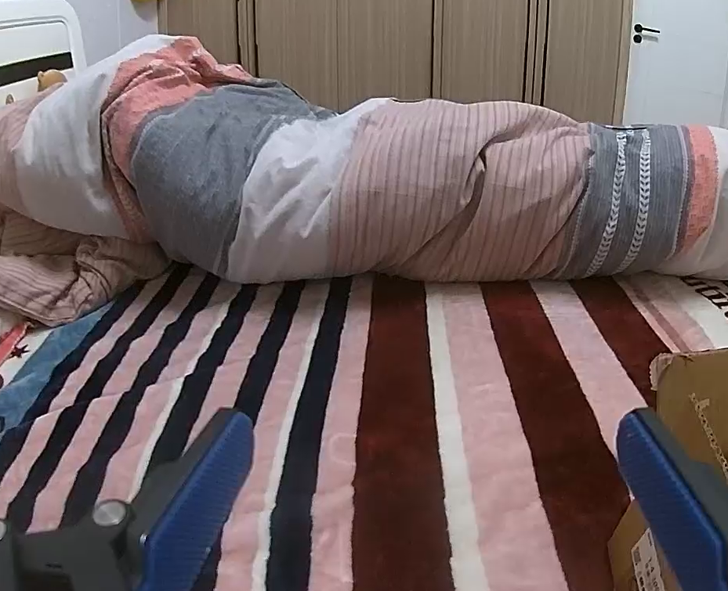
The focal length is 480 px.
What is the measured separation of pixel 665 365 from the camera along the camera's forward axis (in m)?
0.237

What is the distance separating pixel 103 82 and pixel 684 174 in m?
0.807

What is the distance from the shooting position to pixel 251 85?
2.610ft

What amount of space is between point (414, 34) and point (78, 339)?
5.872 feet

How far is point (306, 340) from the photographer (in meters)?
0.591

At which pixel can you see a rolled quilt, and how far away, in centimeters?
(423, 195), 57.5 centimeters

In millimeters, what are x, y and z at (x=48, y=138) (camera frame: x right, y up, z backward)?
(-461, 213, -553)

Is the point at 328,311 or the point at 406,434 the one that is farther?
the point at 328,311

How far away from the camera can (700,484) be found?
0.070m

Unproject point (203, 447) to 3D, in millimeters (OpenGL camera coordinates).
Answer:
(-37, -34, -101)

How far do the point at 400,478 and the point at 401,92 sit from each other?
188.3cm

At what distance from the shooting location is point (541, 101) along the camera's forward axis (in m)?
1.907

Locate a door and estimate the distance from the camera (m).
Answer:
(682,7), 1.950 m

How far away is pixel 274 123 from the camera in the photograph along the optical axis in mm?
642

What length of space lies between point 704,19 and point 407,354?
2.930m

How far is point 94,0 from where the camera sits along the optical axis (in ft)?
4.417

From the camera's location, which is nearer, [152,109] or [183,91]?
[152,109]

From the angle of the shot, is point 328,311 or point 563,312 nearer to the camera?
point 563,312

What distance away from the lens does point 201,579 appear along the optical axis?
30.9 centimetres
